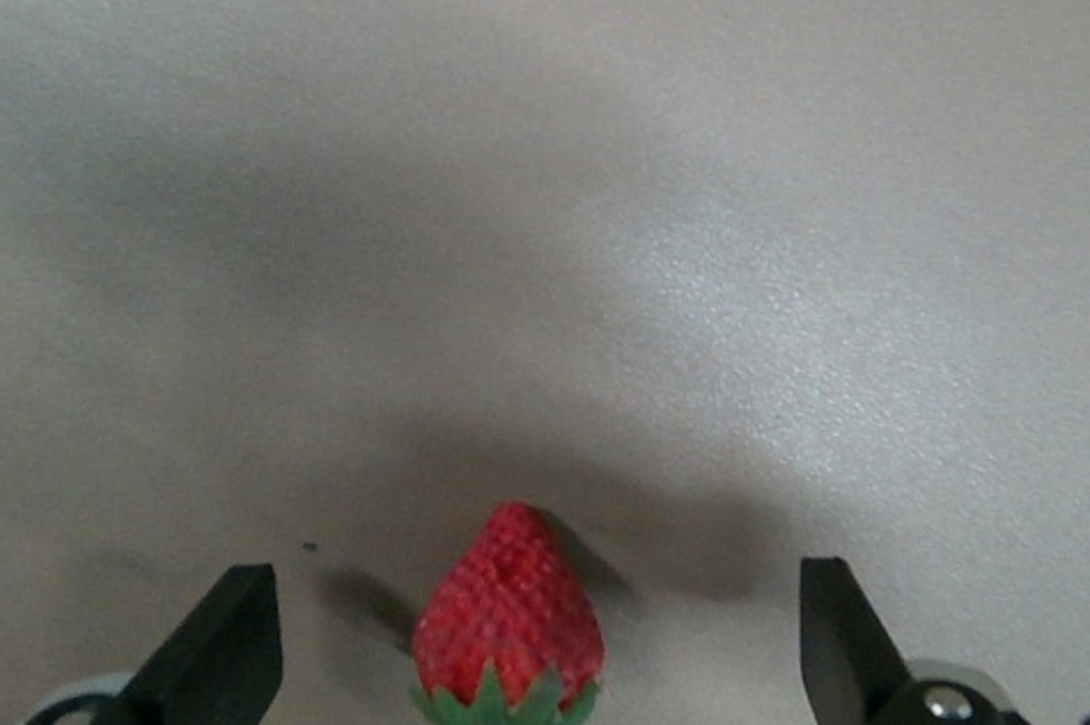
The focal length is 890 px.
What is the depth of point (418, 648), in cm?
14.3
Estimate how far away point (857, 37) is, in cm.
16.2
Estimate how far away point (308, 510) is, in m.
0.159
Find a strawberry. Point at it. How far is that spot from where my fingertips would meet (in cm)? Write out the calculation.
Where the fingertips would meet: pixel (541, 579), depth ≈ 16.4 cm
Strawberry: pixel (505, 643), depth ≈ 13.7 cm
Forward = object depth - fingertip depth = 13.7 - 16.4 = -2.7 cm
Right of the fingertips ≈ -0.4 cm
Down from the fingertips ≈ 0.0 cm
Total distance = √(forward² + right² + down²) = √((-2.7)² + (-0.4)² + 0.0²) = 2.7 cm
